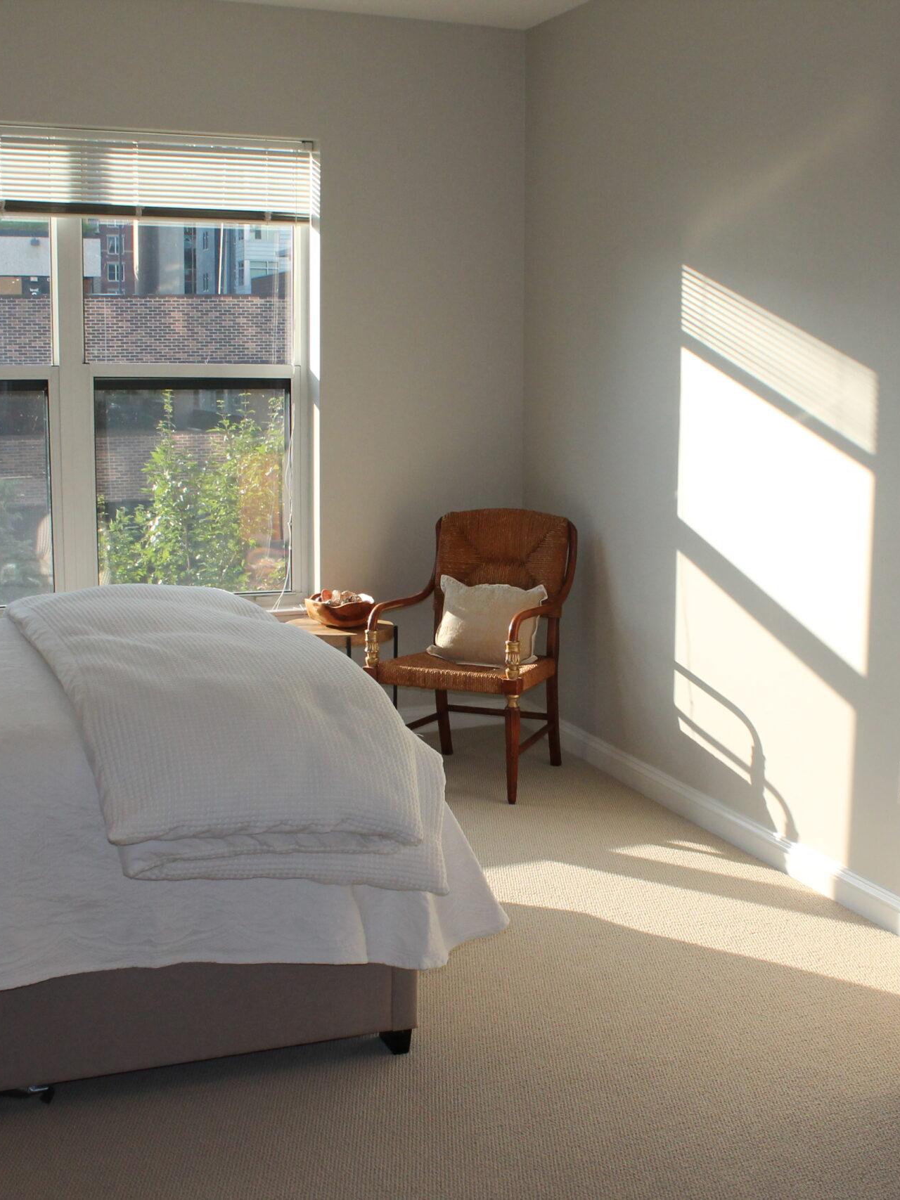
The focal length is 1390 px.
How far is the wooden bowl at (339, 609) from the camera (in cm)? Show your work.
Edge pixels: (303, 602), (371, 612)
True size ≈ 24.3 cm
Size in the image = √((371 - 303)² + (612 - 602)²) = 69 px
Distance from the camera = focal length · true size / size in the image = 1390 · 24.3 / 69 = 489.5 cm
